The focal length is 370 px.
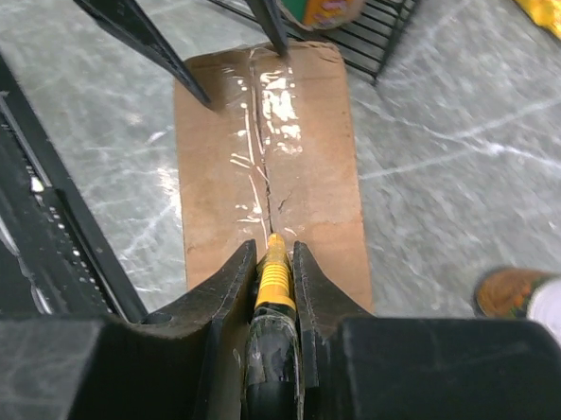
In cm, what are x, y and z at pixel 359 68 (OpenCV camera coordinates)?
(8.9, -16.0, 41.6)

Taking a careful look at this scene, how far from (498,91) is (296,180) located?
1.107 feet

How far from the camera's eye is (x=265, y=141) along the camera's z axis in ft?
0.679

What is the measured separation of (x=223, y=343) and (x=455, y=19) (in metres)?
0.481

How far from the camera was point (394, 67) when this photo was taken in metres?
0.426

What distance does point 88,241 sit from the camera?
45.3 centimetres

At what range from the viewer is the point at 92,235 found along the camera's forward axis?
17.83 inches

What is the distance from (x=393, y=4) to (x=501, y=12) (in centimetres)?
22.0

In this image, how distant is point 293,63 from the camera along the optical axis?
0.690 ft

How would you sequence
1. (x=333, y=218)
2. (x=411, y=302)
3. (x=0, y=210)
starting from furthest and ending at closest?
1. (x=0, y=210)
2. (x=411, y=302)
3. (x=333, y=218)

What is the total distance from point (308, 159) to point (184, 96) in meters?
0.080

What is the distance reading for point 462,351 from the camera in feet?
0.102

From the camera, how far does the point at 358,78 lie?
429 mm

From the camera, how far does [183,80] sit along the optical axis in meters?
0.189

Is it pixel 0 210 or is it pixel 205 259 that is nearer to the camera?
pixel 205 259

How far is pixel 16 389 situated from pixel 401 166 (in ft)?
1.383

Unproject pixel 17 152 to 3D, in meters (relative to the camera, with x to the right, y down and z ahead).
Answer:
(-0.329, -0.072, 0.466)

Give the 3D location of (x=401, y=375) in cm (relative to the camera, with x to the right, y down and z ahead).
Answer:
(1.0, 1.3, 3.0)

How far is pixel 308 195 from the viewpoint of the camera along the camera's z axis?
0.202 meters

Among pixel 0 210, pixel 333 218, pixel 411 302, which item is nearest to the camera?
pixel 333 218

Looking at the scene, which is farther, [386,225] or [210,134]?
[386,225]

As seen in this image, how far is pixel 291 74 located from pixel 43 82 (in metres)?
0.411
